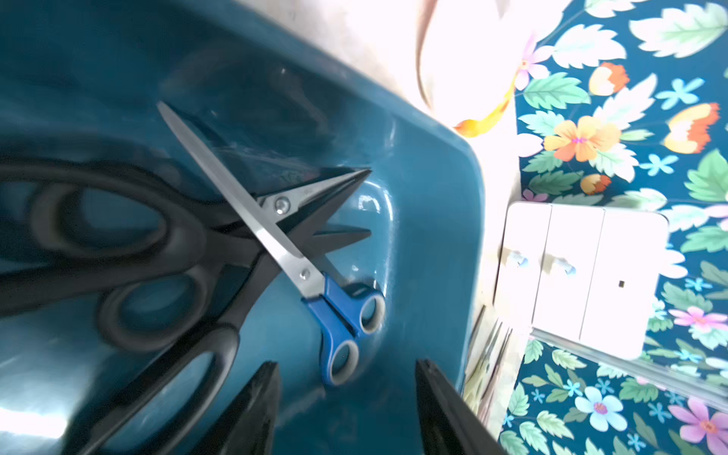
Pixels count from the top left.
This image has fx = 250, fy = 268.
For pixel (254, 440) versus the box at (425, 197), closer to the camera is pixel (254, 440).
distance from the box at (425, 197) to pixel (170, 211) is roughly 12.6 cm
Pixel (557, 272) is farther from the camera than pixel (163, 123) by 26.2 cm.
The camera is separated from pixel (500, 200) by 38.0 cm.
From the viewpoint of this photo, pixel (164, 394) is 9.7 cm away.
